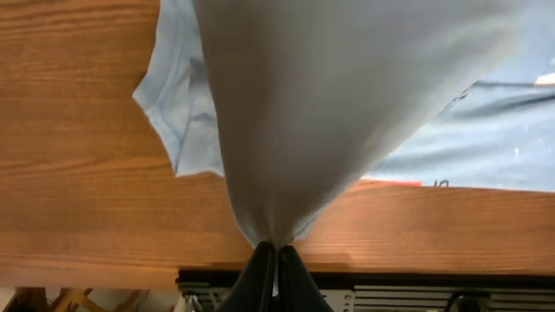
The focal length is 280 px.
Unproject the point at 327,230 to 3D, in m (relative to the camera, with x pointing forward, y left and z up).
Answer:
(0.343, -0.059, -0.090)

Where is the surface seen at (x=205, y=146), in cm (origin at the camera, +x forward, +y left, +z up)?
(28.4, 7.3, 1.0)

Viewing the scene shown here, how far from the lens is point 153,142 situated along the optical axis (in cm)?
28.6

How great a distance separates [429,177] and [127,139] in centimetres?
31.0

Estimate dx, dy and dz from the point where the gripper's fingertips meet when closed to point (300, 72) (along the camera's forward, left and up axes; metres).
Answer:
(0.116, -0.017, 0.097)

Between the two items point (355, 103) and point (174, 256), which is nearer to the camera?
point (355, 103)

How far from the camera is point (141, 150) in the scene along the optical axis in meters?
0.293

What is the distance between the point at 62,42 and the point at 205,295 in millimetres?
348

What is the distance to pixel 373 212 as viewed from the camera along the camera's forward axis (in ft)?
1.048

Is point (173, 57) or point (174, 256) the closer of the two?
point (173, 57)

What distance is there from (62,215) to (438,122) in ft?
1.474

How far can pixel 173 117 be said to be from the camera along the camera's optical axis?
0.876 ft

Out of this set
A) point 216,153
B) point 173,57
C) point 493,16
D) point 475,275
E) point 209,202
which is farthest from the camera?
point 475,275

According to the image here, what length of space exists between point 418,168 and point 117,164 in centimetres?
31.6

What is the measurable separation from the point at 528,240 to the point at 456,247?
77 millimetres

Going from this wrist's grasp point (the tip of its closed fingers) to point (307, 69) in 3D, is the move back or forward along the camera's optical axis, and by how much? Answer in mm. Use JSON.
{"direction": "forward", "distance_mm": 116}

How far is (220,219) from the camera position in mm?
346

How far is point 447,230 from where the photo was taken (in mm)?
328

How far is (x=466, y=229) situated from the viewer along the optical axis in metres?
0.324

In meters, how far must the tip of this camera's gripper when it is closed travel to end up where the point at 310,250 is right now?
0.289

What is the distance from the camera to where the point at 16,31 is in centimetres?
23.1

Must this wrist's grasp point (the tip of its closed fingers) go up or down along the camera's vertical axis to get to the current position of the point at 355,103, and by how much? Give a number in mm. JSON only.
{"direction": "up", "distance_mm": 76}

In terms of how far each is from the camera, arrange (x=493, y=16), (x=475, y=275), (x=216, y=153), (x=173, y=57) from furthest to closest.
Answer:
(x=475, y=275) → (x=216, y=153) → (x=173, y=57) → (x=493, y=16)

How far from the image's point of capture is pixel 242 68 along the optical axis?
215 mm

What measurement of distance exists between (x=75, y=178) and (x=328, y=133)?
0.295 metres

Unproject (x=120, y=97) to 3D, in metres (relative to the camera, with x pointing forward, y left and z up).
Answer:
(0.259, 0.146, 0.055)

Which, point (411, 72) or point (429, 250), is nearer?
point (411, 72)
